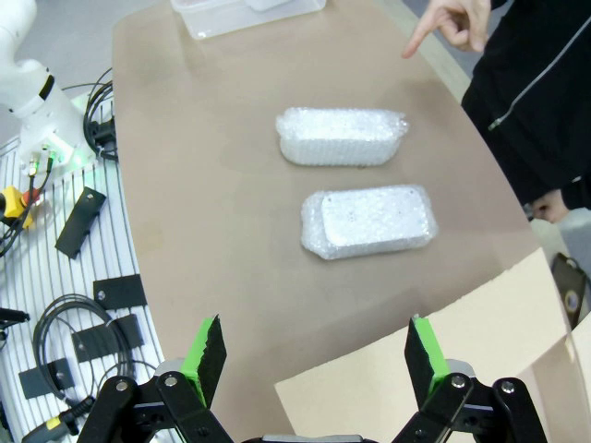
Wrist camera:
What's the camera's distance to the surface at (408,201)?
=> 417 millimeters
For the surface at (269,280) and the surface at (524,365), which is farther from the camera?
=> the surface at (269,280)
What's the camera's distance to the surface at (481,87)?
=> 590 millimeters
Tell me the distance from the viewpoint to the surface at (232,269).
=> 439 millimeters
Tell me the distance between the surface at (232,269) and the surface at (408,201).
=> 249 millimeters
What's the distance to the surface at (278,389) from the camera position?
=> 277 millimeters
Camera distance of the surface at (38,273)?
=> 576 millimeters
